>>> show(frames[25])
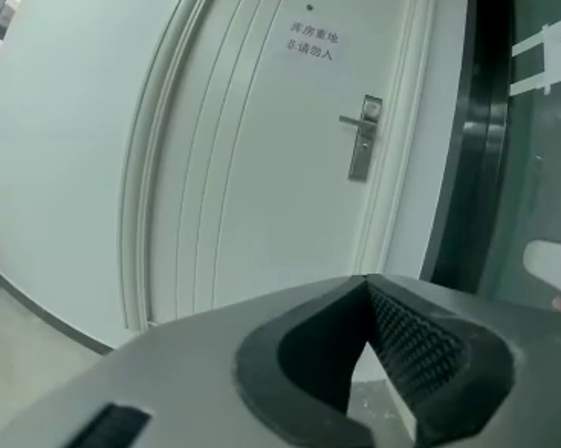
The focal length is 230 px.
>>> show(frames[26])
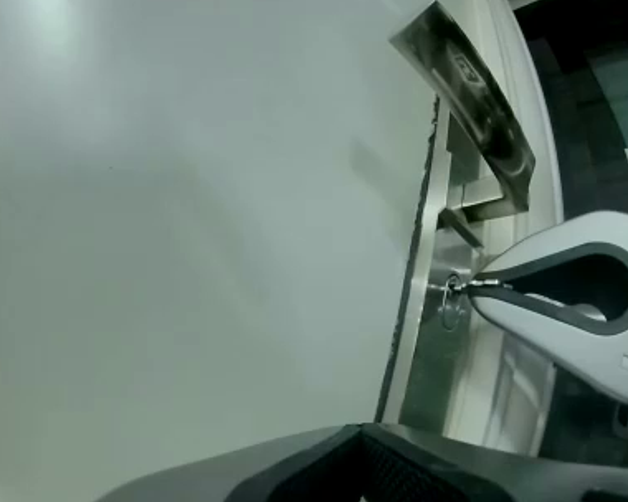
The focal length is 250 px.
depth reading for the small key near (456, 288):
0.15 m
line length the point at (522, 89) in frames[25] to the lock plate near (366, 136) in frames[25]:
0.65 m
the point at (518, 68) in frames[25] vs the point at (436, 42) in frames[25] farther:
the point at (436, 42) in frames[25]
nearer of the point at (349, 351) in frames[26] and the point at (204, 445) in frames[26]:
the point at (204, 445) in frames[26]
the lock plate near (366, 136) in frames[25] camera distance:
0.78 m
